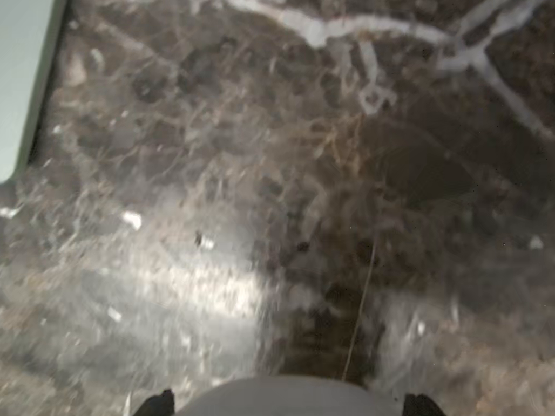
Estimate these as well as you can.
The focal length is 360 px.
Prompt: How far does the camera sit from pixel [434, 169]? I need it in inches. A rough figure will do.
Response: 4 in

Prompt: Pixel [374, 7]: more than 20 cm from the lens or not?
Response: no

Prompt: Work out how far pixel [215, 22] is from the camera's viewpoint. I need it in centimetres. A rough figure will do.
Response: 11 cm

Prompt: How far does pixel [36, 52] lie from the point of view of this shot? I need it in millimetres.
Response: 120 mm

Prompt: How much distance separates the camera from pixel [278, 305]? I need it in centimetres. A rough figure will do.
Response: 13 cm

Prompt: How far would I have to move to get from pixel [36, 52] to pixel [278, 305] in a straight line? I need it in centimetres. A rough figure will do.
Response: 11 cm

